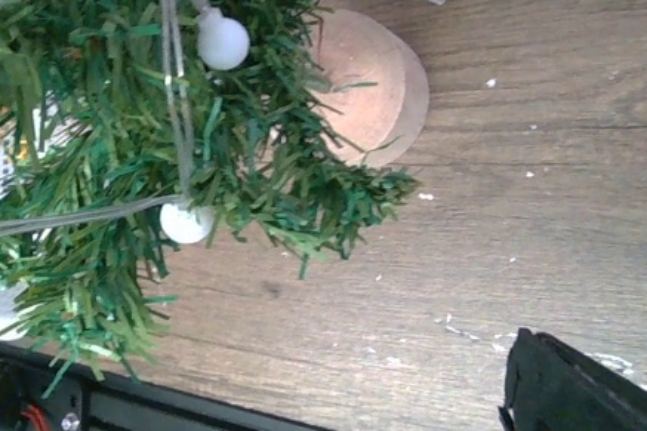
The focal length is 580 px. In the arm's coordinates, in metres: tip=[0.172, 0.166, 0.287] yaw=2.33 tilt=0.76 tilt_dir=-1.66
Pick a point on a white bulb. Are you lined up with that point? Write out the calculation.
White bulb: at (222, 34)
Spot straight below the gripper: (526, 265)
Error right in the image ≈ -0.049 m
Error up in the image ≈ 0.079 m
Image right, in the arm's axes = (cos(yaw), sin(yaw)) = (cos(2.33), sin(2.33)) = (-0.688, 0.725)
Image up, in the arm's axes = (-sin(yaw), cos(yaw)) = (-0.725, -0.688)
Move = error right * image right + error up * image up = -0.049 * (-0.688, 0.725) + 0.079 * (-0.725, -0.688) = (-0.024, -0.090) m
Goal = tip + move = (0.172, 0.166) + (-0.024, -0.090) = (0.148, 0.076) m
Distance to move = sqrt((-0.024)^2 + (-0.090)^2) = 0.093 m
Lined up (within 0.02 m)? 0.093 >= 0.02, so no
